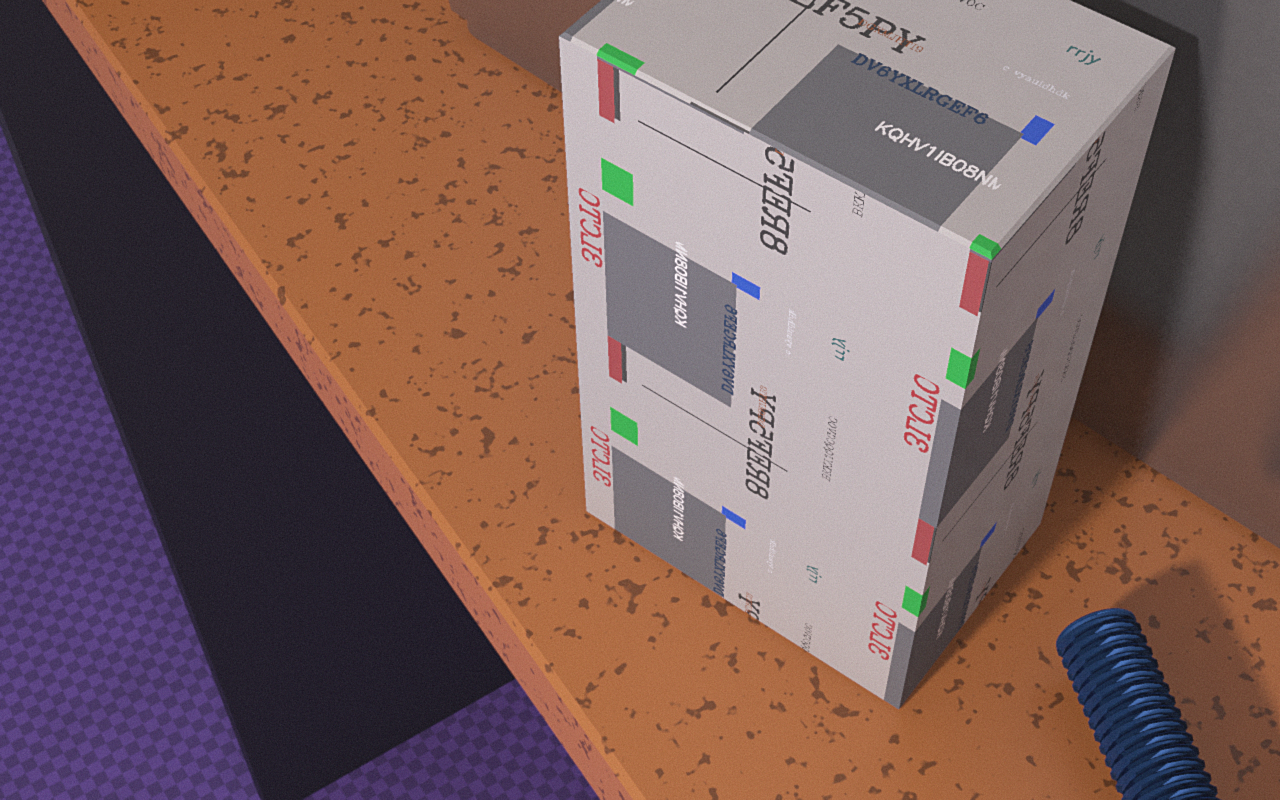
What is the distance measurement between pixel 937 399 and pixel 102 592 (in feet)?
4.018

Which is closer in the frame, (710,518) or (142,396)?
(710,518)

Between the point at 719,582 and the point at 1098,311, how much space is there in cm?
11.2

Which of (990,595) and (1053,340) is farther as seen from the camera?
(990,595)

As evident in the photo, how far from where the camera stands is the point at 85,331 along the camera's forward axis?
3.003 feet

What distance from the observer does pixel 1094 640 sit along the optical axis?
1.379ft

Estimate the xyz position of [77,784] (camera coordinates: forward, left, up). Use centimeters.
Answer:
(136.4, 41.0, -28.1)

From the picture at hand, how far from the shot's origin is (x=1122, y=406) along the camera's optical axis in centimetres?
46.3

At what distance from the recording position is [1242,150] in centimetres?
36.3

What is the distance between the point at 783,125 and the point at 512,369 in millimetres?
183

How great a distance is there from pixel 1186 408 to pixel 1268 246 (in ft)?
0.239

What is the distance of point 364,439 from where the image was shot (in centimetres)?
50.1

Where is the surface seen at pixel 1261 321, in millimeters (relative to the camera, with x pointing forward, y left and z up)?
(398, -132, 17)

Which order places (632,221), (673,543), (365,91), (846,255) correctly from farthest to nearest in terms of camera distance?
(365,91) > (673,543) > (632,221) > (846,255)

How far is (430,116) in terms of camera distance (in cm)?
55.8

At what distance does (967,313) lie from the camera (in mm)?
324

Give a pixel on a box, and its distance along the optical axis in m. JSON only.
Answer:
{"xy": [843, 292], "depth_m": 0.343}

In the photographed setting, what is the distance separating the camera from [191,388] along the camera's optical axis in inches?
38.81
